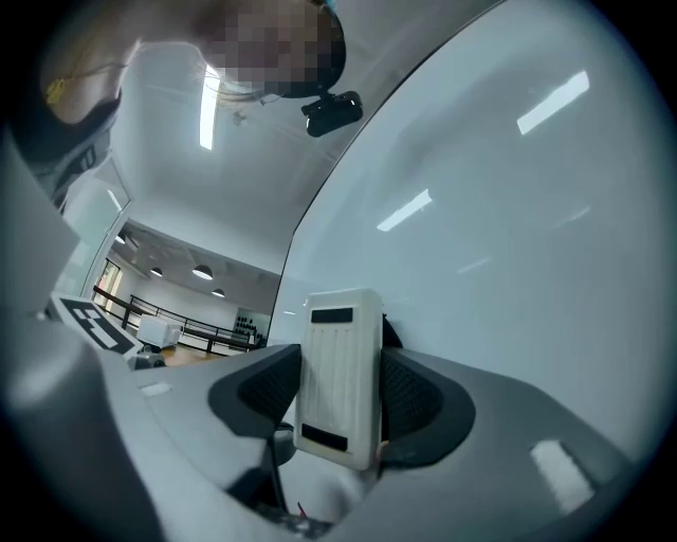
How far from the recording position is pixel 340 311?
9.6 centimetres

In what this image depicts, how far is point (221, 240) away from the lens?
95.06 inches

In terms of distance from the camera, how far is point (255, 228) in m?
2.75

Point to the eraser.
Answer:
(341, 365)

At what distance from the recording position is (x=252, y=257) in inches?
104.71

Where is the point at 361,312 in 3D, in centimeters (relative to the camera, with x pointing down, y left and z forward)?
(2.7, -1.3, 9.4)

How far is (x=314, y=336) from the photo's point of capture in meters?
0.10

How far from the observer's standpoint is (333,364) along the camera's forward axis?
86 millimetres

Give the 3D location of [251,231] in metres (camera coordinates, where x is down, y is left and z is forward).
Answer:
(-0.690, 1.647, 2.729)

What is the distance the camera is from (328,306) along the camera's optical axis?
99 millimetres

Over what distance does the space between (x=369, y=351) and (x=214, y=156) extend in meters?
2.84

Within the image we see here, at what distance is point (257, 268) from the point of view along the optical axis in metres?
2.70
